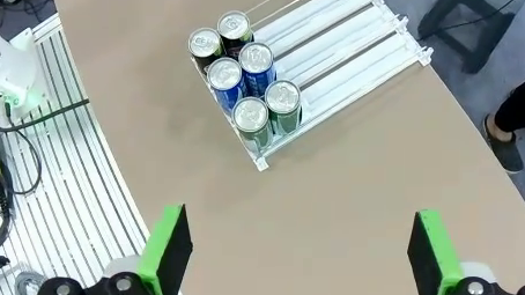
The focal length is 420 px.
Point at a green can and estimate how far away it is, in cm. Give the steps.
Pixel: (251, 119)
Edges: (237, 128), (270, 122)
Apparent size = sqrt((270 - 237)**2 + (128 - 122)**2) = 34 px
Physical size ~ 4.8 cm
Depth = focal length * physical size / apparent size = 420 * 4.8 / 34 = 59.3 cm
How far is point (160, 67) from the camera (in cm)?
77.0
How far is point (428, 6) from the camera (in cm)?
183.2
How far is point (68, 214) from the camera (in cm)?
80.4
